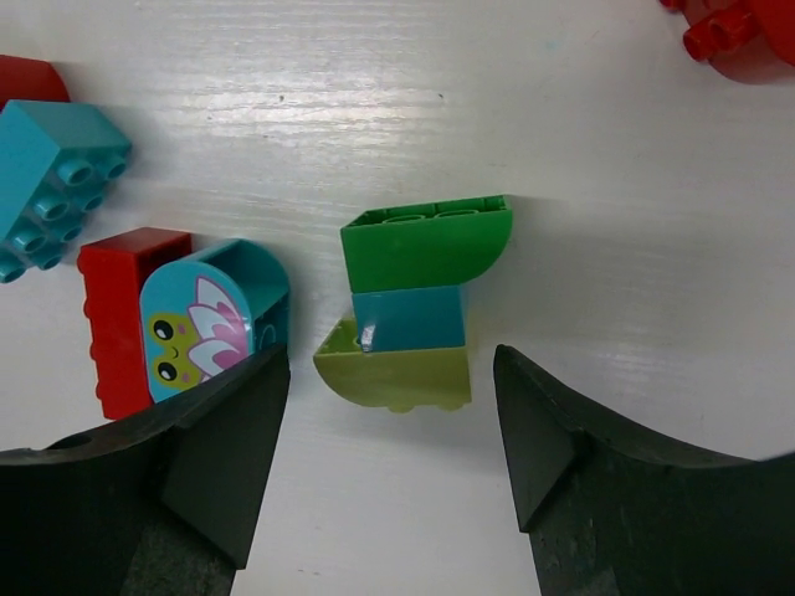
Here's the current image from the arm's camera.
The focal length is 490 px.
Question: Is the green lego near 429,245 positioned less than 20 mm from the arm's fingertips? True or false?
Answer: False

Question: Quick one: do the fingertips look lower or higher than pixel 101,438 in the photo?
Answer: Higher

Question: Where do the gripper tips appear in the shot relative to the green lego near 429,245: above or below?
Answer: Below

